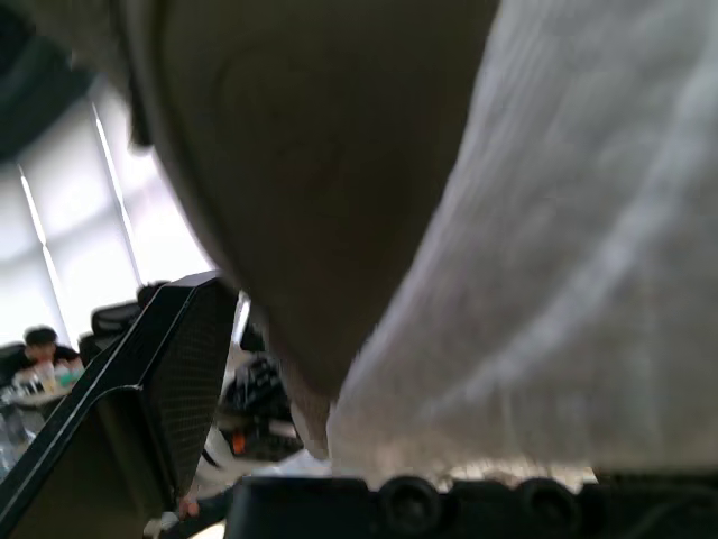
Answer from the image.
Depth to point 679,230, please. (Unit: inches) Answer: approx. 2.0 inches
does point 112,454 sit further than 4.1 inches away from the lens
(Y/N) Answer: N
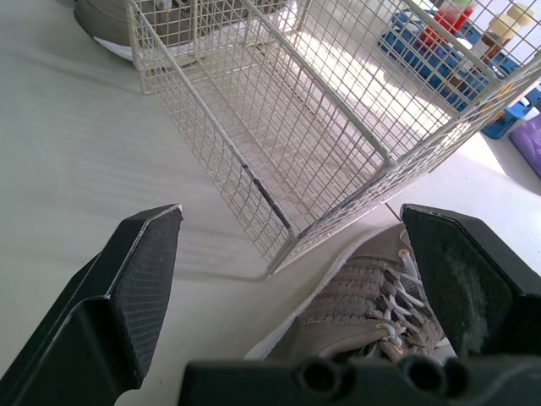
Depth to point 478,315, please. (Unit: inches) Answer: approx. 2.6 inches
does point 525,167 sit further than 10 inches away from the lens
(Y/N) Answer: Y
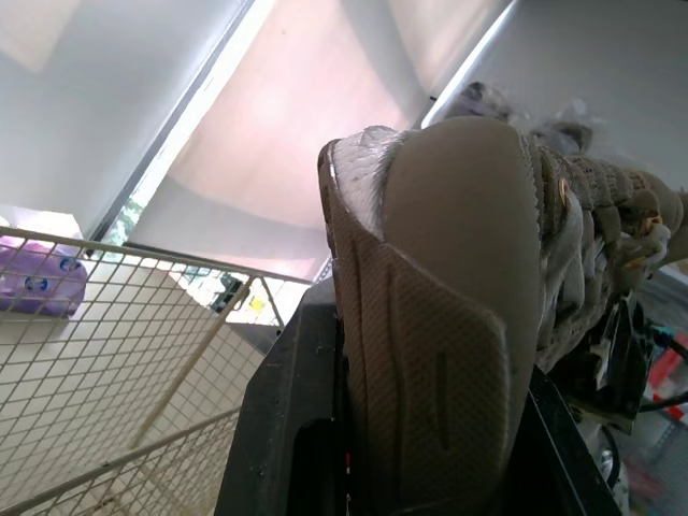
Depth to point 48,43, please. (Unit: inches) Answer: approx. 27.0 inches
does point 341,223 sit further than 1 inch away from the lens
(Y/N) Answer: Y
